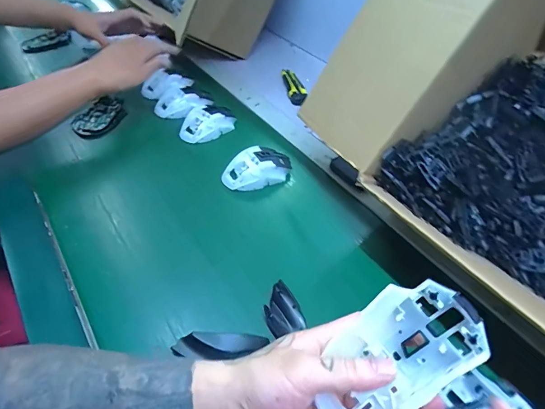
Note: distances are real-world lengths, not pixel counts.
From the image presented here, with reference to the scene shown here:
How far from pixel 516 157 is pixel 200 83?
0.583 meters

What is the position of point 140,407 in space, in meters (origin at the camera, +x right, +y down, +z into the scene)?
(-0.096, 0.146, 0.253)

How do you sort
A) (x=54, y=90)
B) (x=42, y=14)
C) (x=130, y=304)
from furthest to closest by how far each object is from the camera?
(x=42, y=14), (x=130, y=304), (x=54, y=90)

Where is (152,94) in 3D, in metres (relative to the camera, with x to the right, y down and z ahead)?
(-0.247, -0.225, 0.720)

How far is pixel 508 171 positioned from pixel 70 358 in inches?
18.97

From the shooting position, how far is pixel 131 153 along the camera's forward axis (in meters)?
0.622

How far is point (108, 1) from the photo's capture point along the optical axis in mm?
1120

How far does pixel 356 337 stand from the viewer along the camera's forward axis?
0.250 meters

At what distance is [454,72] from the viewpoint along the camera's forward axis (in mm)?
388

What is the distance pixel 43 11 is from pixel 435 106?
748 millimetres

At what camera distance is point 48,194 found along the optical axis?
21.11 inches

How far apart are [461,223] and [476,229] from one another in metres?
0.016

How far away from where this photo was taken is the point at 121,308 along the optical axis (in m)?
0.608

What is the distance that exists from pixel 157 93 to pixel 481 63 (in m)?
0.570

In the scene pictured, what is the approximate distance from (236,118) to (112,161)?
9.45 inches

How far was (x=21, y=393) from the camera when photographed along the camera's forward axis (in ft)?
0.833

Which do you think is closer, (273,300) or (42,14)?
(273,300)

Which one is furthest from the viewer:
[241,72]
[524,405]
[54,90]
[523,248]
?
[241,72]

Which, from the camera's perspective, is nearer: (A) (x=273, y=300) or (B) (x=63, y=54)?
(A) (x=273, y=300)

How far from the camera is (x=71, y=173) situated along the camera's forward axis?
561 millimetres

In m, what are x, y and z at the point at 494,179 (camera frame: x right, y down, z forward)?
(0.257, -0.029, 0.410)

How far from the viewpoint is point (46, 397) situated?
0.254 m
